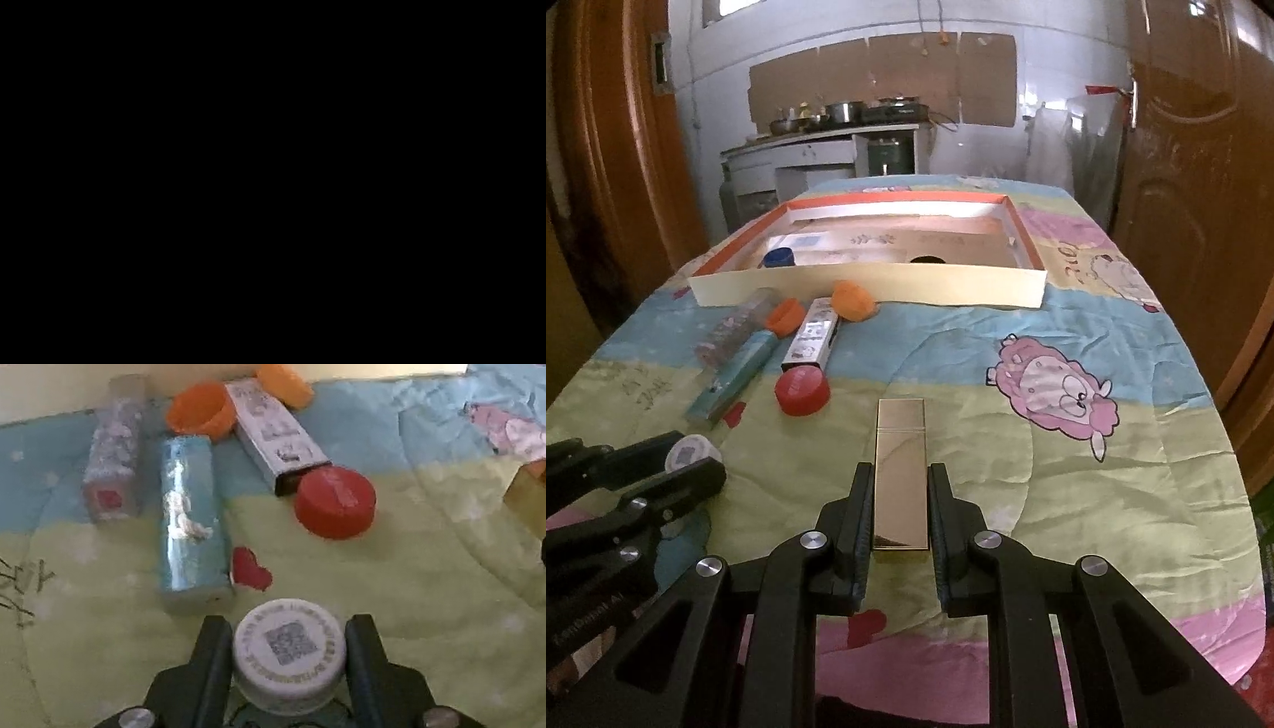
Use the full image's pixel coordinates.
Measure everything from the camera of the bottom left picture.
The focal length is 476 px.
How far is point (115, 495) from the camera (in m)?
0.164
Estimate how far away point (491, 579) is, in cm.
16.3
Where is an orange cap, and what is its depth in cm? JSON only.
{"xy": [202, 416], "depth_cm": 20.2}
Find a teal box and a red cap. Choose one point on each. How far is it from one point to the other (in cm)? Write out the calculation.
Teal box: pixel (187, 523), depth ≈ 15.6 cm
Red cap: pixel (335, 500), depth ≈ 16.9 cm
Difference in the image plane ≈ 5.1 cm
Depth difference = 16.9 - 15.6 = 1.3 cm
Straight-line distance = sqrt(difference in the image plane^2 + depth difference^2) = sqrt(5.1^2 + 1.3^2) = 5.3 cm
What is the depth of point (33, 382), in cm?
19.7
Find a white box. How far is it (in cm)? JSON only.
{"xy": [276, 434], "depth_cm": 20.0}
